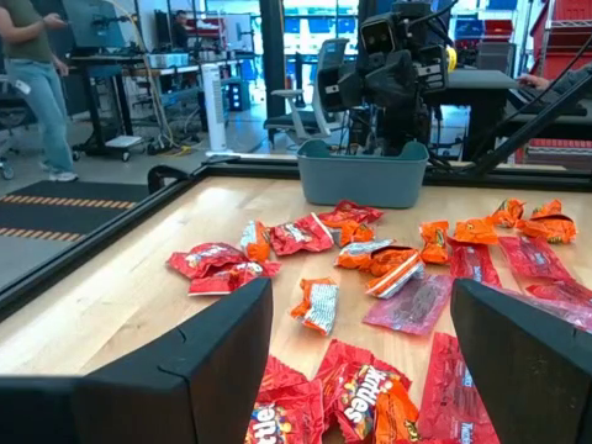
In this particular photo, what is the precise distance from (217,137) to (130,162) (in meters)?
0.769

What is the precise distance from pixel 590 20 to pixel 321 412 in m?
2.334

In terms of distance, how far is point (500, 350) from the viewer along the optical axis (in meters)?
0.078

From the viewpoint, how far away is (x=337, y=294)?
40.4cm

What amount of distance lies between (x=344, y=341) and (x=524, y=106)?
91.8 centimetres

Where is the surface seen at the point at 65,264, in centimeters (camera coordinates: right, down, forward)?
(-25.5, 4.8, 46.8)

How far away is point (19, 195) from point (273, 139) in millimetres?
1887

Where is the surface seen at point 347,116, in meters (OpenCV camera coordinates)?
(0.084, -0.172, 0.649)

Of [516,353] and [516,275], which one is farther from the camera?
[516,275]

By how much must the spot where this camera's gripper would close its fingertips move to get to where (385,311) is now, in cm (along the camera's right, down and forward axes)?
(6.4, 6.4, 26.3)

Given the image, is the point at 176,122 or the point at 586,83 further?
the point at 176,122

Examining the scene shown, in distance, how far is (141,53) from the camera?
11.309 feet

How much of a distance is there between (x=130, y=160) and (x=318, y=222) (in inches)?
135.19

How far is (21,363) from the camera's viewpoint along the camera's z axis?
1.100ft

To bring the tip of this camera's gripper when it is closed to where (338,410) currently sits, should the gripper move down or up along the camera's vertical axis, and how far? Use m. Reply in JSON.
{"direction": "down", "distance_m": 0.102}

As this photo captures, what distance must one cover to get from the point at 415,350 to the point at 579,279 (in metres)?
0.234

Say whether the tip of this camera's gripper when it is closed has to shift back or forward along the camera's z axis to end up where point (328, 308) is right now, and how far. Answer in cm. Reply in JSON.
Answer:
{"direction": "forward", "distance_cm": 25.7}

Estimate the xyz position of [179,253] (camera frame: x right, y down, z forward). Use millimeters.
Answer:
(-135, 37, 481)

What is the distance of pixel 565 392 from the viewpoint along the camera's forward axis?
0.059 m

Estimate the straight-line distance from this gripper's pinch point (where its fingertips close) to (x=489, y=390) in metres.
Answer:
0.037

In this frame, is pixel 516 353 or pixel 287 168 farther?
pixel 287 168

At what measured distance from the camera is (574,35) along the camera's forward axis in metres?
1.816

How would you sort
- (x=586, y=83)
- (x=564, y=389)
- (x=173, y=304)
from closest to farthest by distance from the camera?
1. (x=564, y=389)
2. (x=173, y=304)
3. (x=586, y=83)

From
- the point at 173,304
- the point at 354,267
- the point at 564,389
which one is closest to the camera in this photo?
the point at 564,389

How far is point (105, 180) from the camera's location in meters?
3.162

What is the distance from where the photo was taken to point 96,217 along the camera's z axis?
2560mm

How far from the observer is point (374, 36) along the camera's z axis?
0.541 metres
